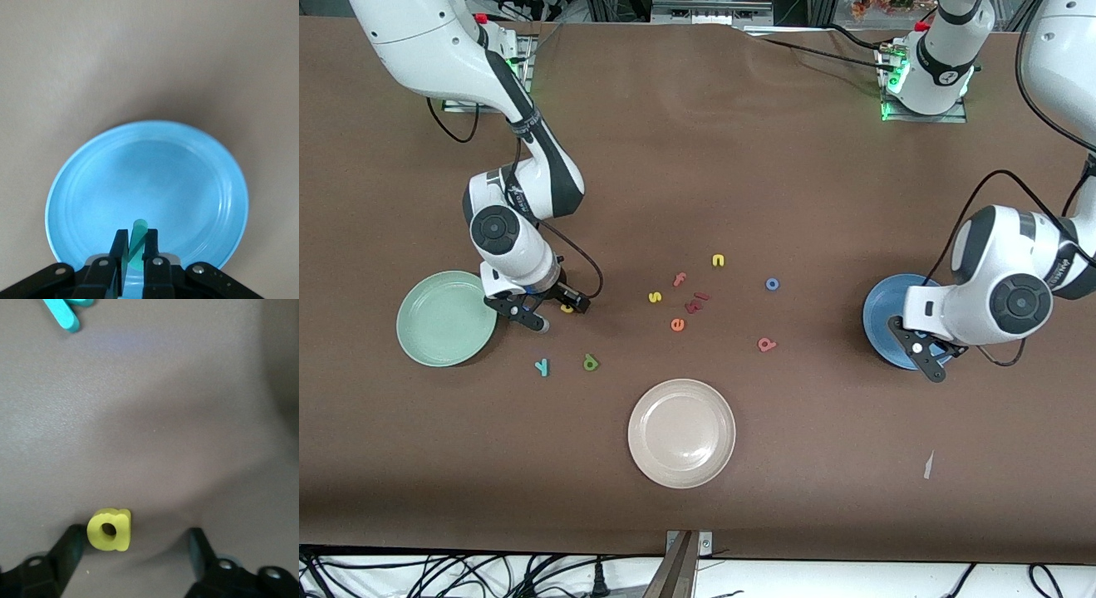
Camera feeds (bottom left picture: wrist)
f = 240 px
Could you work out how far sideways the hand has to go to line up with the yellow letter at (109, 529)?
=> left: 1.6 centimetres
